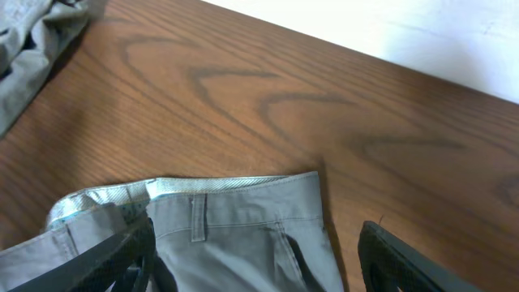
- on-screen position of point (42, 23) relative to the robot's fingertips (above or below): above
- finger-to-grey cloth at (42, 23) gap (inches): 14
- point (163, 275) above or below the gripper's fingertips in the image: below
